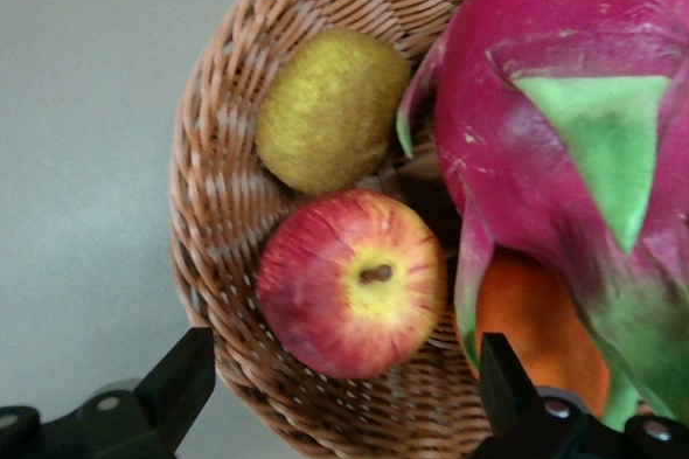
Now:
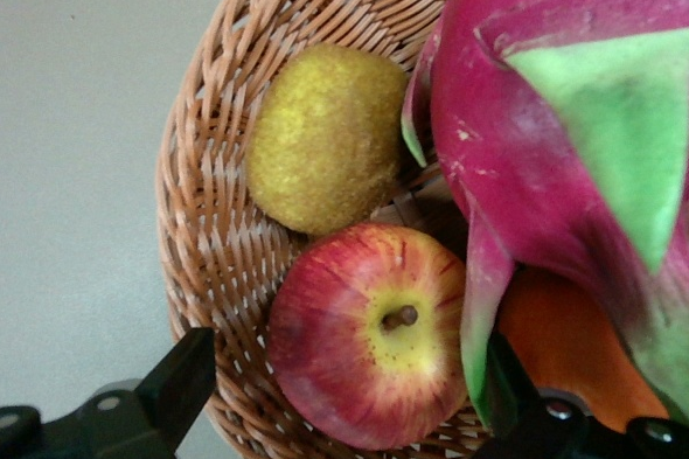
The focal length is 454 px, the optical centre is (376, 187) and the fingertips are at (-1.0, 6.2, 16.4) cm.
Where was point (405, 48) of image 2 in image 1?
[409, 38]
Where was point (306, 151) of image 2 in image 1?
[317, 121]
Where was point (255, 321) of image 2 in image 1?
[245, 260]
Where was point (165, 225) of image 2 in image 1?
[178, 163]
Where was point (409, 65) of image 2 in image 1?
[410, 54]
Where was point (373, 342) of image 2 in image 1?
[351, 289]
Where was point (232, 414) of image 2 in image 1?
[218, 337]
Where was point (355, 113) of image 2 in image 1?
[364, 96]
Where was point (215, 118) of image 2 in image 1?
[237, 75]
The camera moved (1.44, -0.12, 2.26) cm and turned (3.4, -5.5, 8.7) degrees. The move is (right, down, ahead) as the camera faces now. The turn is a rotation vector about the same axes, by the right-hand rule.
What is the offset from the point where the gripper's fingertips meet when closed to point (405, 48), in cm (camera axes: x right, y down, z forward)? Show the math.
In image 1: (409, 38)
Lens distortion: small
Corrected for the turn = (409, 38) rotated by (-3.4, 5.5, -8.7) degrees = (431, 60)
Parallax in x = 431 - 405 = 26 px
Pixels from centre = 431 - 376 = 55 px
Depth = (focal length × move right - pixels from centre × move ahead) / parallax = (454 × 1.44 - 55 × 2.26) / 26 = (653.76 - 124.3) / 26 = 529.46 / 26 = 20.4 cm
Right of the camera = (x - centre x) × depth / focal length = (405 - 376) × 20.4 / 454 = 1.3 cm
Down from the camera = (y - centre y) × depth / focal length = (48 - 187) × 20.4 / 454 = -6.2 cm
From the fingertips = (right, down, depth) - fingertips = (1.3, -6.2, 20.4) - (-1.0, 6.2, 16.4) = (2.3, -12.4, 4.0) cm
Would closing now pinch that exact spot? no
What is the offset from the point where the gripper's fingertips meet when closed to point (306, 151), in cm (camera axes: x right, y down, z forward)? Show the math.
In image 1: (317, 121)
Lens distortion: small
Corrected for the turn = (317, 121) rotated by (-3.4, 5.5, -8.7) degrees = (354, 155)
Parallax in x = 354 - 306 = 48 px
Pixels from centre = 354 - 376 = -22 px
Depth = (focal length × move right - pixels from centre × move ahead) / parallax = (454 × 1.44 - (-22) × 2.26) / 48 = (653.76 - (-49.72)) / 48 = 703.48 / 48 = 14.7 cm
Right of the camera = (x - centre x) × depth / focal length = (306 - 376) × 14.7 / 454 = -2.3 cm
Down from the camera = (y - centre y) × depth / focal length = (151 - 187) × 14.7 / 454 = -1.2 cm
From the fingertips = (right, down, depth) - fingertips = (-2.3, -1.2, 14.7) - (-1.0, 6.2, 16.4) = (-1.3, -7.4, -1.7) cm
Would closing now pinch that exact spot? no
